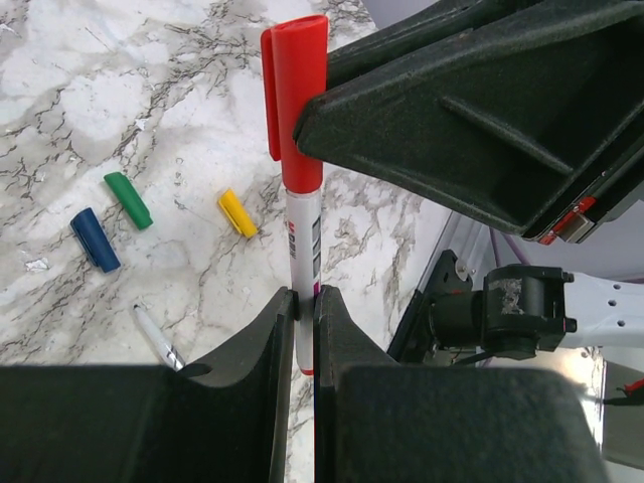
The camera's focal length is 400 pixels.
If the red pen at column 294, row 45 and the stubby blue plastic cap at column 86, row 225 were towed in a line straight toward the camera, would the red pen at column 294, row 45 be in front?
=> yes
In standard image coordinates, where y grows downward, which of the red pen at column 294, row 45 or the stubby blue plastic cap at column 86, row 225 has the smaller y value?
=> the red pen
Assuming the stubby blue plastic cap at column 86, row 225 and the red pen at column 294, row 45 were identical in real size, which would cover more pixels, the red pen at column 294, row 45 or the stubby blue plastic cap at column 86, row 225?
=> the red pen
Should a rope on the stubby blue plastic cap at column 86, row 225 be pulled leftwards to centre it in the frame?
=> no
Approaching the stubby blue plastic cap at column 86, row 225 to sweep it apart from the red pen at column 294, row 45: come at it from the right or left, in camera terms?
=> right
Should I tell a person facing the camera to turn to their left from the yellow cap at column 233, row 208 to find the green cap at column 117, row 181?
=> no
